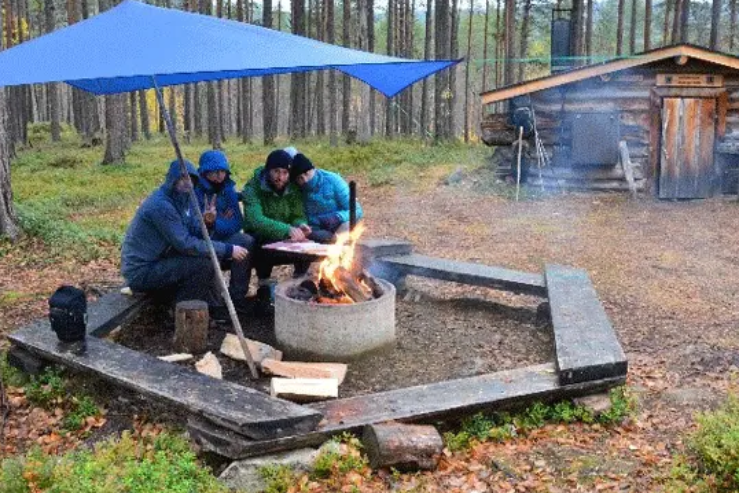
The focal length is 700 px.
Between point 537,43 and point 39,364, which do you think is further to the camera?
point 537,43

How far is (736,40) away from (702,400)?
33.6 m

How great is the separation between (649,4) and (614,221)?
14479mm

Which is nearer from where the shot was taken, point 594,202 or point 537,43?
point 594,202

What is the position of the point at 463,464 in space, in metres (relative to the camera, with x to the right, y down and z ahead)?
(0.57, 1.32, 4.28)

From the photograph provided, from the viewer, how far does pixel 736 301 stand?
7800 mm

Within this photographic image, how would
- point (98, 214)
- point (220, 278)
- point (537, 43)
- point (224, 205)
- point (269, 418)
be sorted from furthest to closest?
point (537, 43)
point (98, 214)
point (224, 205)
point (220, 278)
point (269, 418)

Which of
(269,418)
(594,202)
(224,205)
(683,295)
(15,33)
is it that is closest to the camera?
(269,418)

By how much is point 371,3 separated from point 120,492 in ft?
84.4

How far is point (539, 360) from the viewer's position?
5828mm

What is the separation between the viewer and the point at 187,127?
36.2 m

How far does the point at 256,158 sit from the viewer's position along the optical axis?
69.8 feet

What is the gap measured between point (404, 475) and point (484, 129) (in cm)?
1357

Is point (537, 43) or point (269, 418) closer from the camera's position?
point (269, 418)

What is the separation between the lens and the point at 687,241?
1125cm

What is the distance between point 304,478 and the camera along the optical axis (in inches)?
158

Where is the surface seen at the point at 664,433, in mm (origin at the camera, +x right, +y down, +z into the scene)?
(1969, 1247, 4617)

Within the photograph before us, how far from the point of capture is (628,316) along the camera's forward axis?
730 cm

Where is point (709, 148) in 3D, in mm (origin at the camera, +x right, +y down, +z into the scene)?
(7694, -2206, 15427)

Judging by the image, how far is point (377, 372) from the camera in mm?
5502

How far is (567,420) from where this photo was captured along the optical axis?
4769 mm

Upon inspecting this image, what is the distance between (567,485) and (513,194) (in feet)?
40.1

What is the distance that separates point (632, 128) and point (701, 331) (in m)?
10.3
